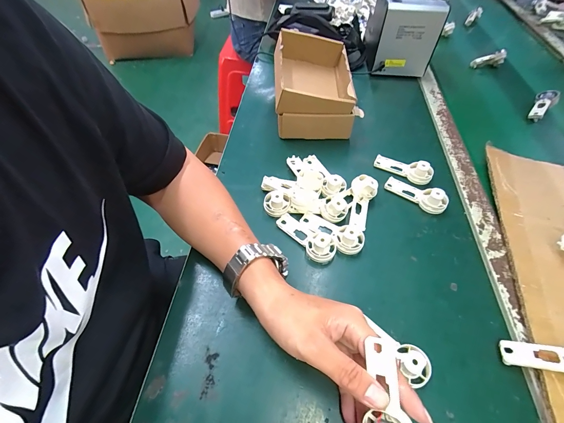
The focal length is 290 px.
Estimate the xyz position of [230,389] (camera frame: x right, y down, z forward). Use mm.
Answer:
(-53, 184, 300)

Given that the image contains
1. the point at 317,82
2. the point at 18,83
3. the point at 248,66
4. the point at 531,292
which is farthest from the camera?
the point at 248,66

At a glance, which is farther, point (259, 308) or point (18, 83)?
point (259, 308)

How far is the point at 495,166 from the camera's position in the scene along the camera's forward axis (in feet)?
1.64

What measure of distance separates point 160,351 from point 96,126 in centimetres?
24.2

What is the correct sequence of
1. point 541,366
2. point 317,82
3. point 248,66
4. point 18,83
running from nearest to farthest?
point 18,83, point 541,366, point 317,82, point 248,66

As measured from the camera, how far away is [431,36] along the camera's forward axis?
0.61 m

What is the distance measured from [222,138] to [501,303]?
1.34 metres

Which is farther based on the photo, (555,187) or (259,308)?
(555,187)

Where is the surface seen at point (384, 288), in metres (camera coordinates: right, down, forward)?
(0.131, 0.099, 0.372)

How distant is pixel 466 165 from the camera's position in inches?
20.28

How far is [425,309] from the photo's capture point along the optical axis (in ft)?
1.16

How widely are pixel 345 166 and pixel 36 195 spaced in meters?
0.42

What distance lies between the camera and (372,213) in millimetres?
449

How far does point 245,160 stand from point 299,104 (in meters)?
0.13

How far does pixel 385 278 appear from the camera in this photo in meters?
0.38

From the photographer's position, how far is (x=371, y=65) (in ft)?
2.39

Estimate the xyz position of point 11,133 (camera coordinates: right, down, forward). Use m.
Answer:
(-0.186, -0.053, 0.200)

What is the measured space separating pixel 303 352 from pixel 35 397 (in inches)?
8.37

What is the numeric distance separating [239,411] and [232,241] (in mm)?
171

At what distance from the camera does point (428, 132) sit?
578 mm

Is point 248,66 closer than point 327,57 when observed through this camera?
No

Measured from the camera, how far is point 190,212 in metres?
0.36
